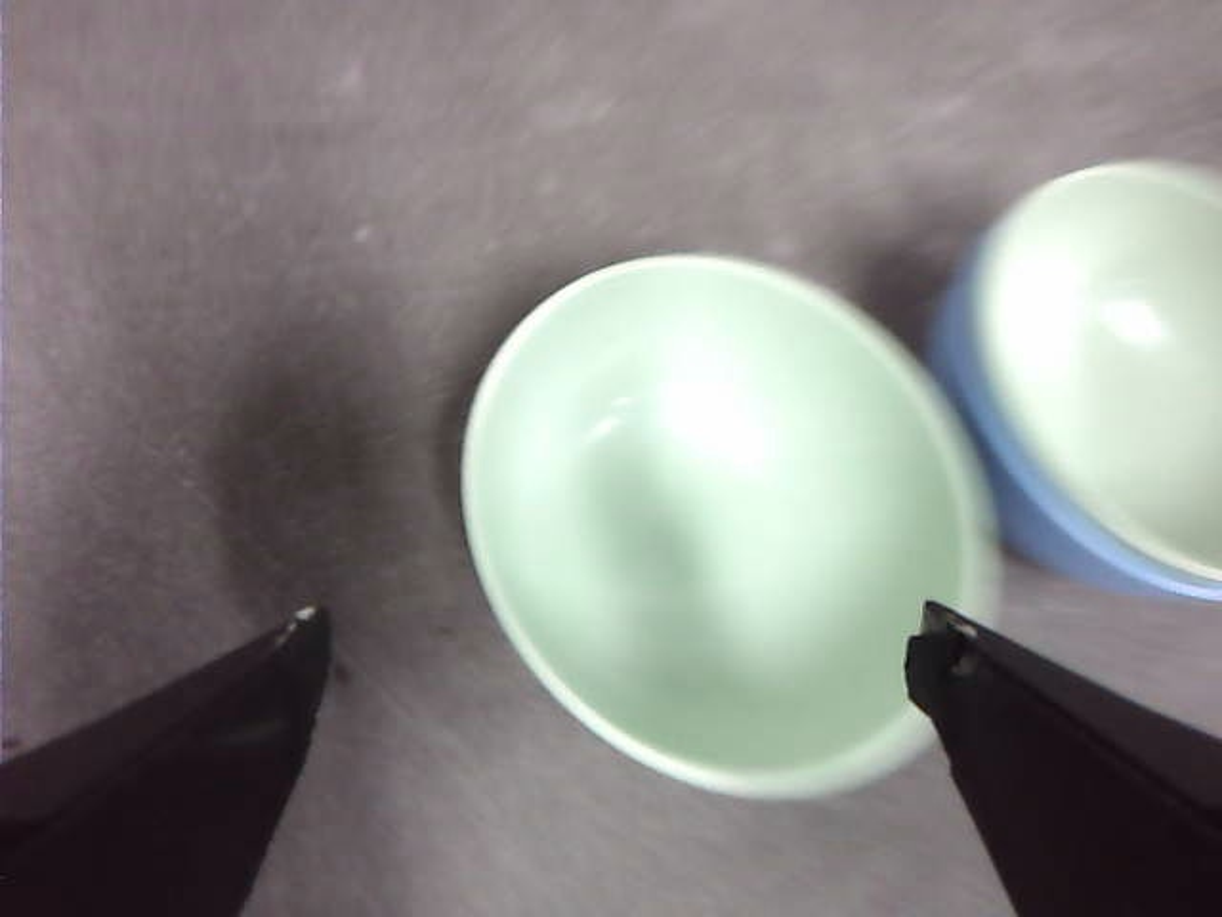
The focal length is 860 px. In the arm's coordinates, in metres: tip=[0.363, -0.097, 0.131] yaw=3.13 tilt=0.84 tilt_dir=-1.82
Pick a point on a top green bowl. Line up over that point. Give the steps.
Top green bowl: pixel (722, 495)
Going straight down, the gripper lands at: (518, 743)
Error right in the image ≈ 0.058 m
Error up in the image ≈ 0.074 m
Image right, in the arm's axes = (cos(yaw), sin(yaw)) = (cos(3.13), sin(3.13)) = (-1.000, 0.012)
Image up, in the arm's axes = (-sin(yaw), cos(yaw)) = (-0.012, -1.000)
Move = error right × image right + error up × image up = 0.058 × (-1.000, 0.012) + 0.074 × (-0.012, -1.000) = (-0.059, -0.073) m
Target = tip + move = (0.363, -0.097) + (-0.059, -0.073) = (0.304, -0.170) m
Distance to move = √((-0.059)² + (-0.073)²) = 0.094 m
Lined up already (within 0.02 m)? 0.094 ≥ 0.02, so no
